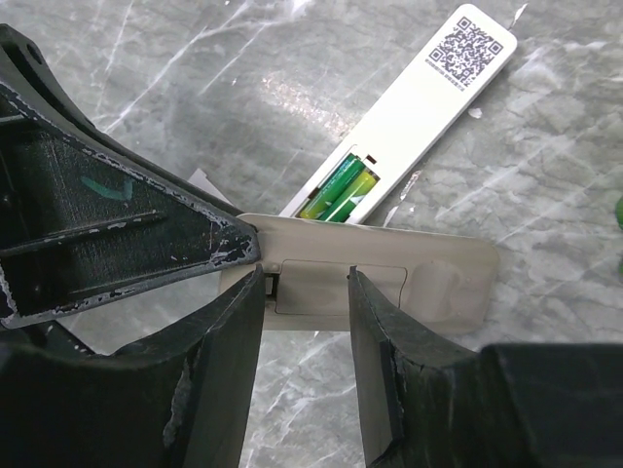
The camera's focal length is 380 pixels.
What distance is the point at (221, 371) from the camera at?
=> Around 3.4 inches
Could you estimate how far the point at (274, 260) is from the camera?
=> Around 6.2 inches
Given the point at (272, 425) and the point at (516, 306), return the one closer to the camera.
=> The point at (516, 306)
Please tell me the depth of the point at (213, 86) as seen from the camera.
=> Around 9.4 inches
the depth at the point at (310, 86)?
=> Around 8.9 inches
